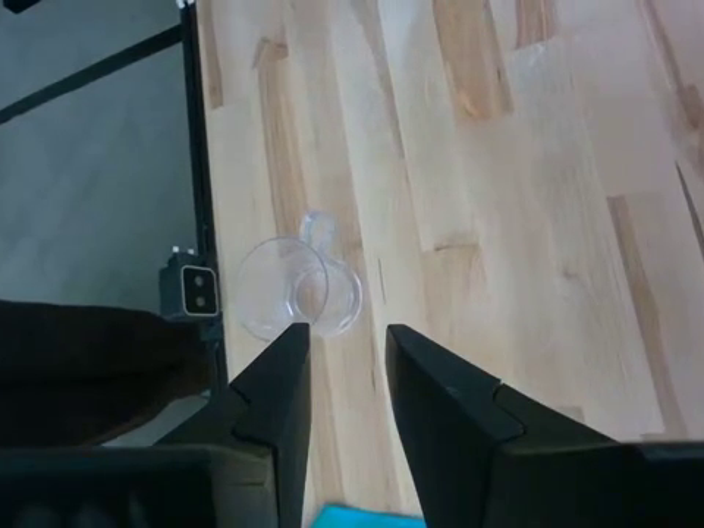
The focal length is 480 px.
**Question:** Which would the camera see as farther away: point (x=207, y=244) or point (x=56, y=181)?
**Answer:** point (x=56, y=181)

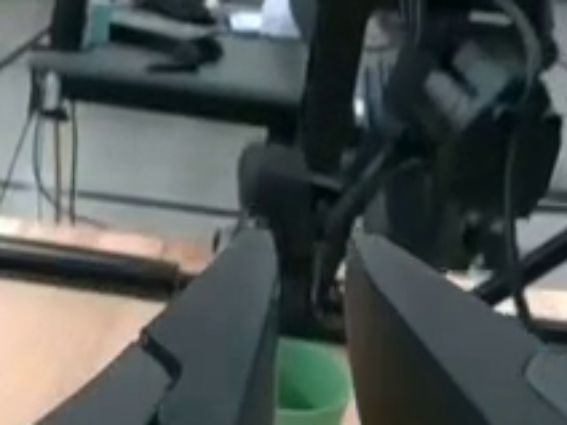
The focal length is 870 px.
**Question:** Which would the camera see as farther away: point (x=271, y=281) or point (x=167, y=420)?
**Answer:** point (x=271, y=281)

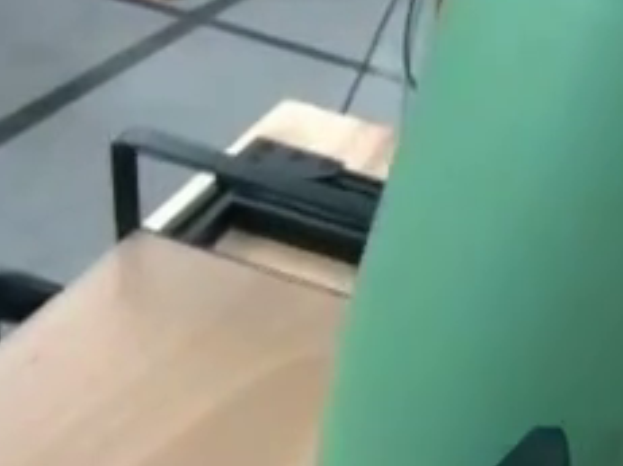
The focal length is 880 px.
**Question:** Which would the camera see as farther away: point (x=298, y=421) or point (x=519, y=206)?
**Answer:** point (x=298, y=421)

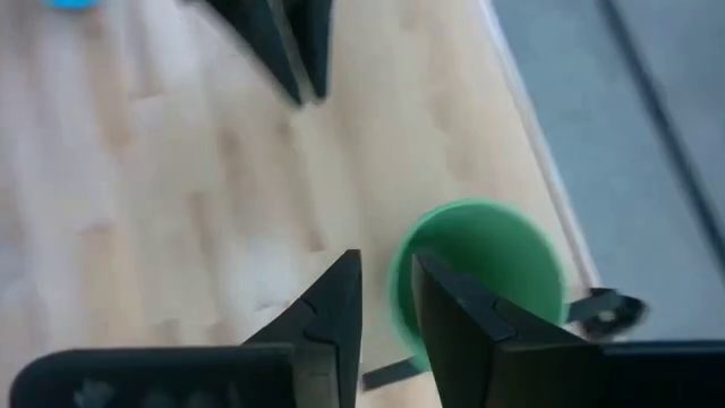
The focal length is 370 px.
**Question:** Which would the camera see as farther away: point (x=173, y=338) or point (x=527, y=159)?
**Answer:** point (x=173, y=338)

